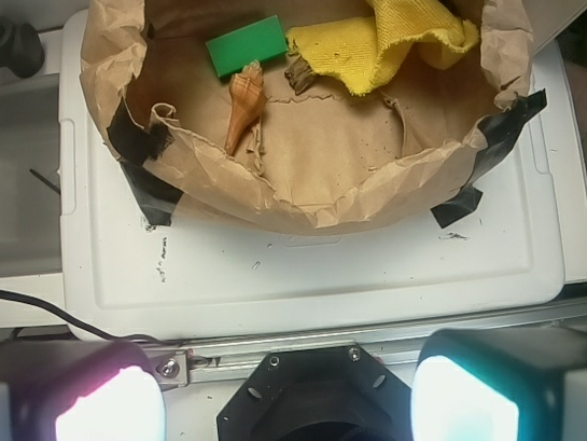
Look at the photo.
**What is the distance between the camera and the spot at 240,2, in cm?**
around 29 centimetres

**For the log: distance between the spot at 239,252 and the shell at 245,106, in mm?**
around 112 millimetres

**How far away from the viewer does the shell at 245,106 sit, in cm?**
around 27 centimetres

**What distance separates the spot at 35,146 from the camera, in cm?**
around 36 centimetres

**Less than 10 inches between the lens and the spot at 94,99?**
yes

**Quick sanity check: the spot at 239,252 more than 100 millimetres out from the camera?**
yes

